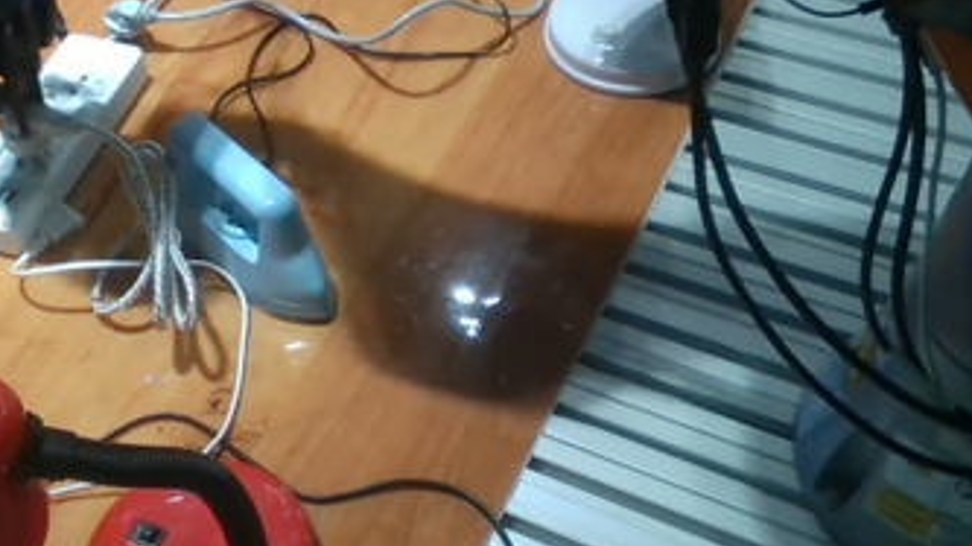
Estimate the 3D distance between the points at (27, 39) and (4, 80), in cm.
3.6
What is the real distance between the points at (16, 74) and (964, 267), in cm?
64.9
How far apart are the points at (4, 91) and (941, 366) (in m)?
0.621
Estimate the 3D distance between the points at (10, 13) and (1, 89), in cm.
5.3
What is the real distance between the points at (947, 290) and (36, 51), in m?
0.621
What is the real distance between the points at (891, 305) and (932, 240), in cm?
4.2
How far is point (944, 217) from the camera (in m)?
0.697
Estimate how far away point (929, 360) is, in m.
0.693
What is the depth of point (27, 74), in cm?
96.9
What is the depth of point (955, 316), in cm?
67.8
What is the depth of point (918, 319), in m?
0.697
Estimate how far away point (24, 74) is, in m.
0.970
